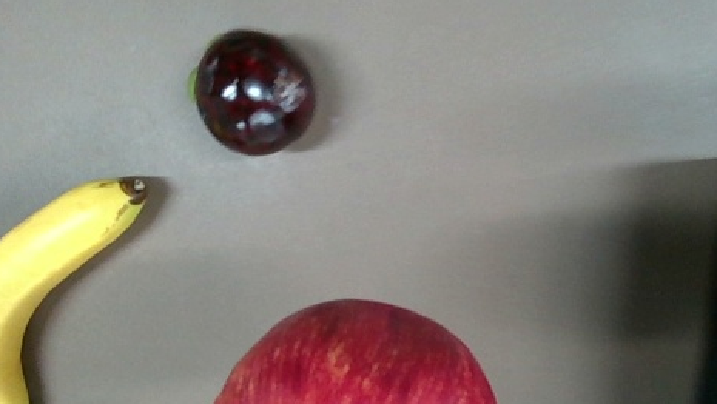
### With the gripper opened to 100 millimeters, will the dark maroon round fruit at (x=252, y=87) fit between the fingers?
Yes

